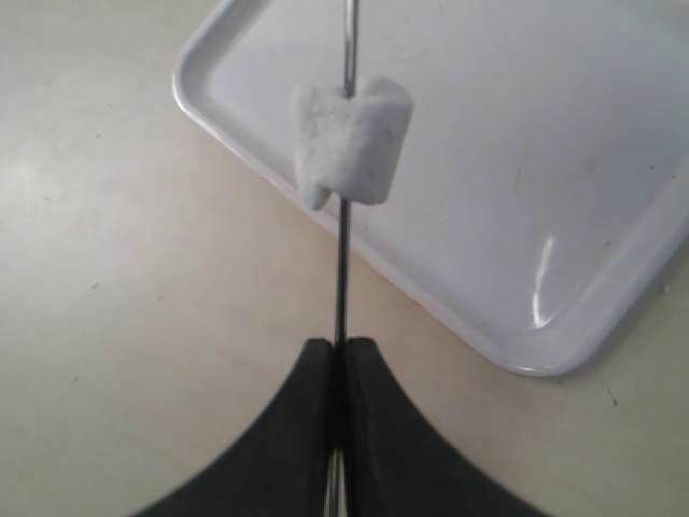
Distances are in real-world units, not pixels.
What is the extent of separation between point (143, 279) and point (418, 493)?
250 mm

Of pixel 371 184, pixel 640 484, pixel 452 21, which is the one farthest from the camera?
pixel 452 21

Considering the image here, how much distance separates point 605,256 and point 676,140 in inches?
2.50

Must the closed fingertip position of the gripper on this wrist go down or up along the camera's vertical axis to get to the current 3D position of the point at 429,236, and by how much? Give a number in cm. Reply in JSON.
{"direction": "up", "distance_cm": 3.2}

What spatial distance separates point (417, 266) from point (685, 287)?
115 millimetres

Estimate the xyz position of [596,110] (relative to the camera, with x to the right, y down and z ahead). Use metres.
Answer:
(0.121, -0.060, 0.255)

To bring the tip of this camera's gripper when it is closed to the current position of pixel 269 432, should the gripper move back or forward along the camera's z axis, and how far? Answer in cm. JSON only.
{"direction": "back", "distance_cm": 4.2}

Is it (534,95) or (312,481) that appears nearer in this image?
(312,481)

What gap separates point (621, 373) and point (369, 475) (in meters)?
0.20

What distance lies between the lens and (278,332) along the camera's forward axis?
26.4 cm

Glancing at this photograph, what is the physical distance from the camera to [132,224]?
294mm

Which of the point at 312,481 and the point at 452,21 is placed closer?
the point at 312,481

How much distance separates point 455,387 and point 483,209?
0.08 metres

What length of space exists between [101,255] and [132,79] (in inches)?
4.16

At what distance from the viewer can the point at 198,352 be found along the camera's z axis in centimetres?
27.0

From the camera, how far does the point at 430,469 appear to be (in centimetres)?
7.0

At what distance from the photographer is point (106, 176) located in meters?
0.30

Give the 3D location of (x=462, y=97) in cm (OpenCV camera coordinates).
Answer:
(6.1, -7.0, 27.0)

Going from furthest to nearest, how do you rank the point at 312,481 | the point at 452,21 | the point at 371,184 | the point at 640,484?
the point at 452,21
the point at 640,484
the point at 371,184
the point at 312,481

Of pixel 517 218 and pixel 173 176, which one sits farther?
pixel 173 176

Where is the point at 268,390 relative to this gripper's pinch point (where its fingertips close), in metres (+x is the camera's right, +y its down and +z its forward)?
(-0.035, 0.043, 0.139)

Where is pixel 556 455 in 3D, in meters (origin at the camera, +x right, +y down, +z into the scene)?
(0.091, 0.093, 0.228)

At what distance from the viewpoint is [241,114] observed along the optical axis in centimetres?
29.5

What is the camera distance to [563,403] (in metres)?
0.23

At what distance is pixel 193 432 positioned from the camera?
0.26 m

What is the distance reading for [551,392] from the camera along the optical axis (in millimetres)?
233

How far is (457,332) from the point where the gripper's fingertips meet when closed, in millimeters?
133
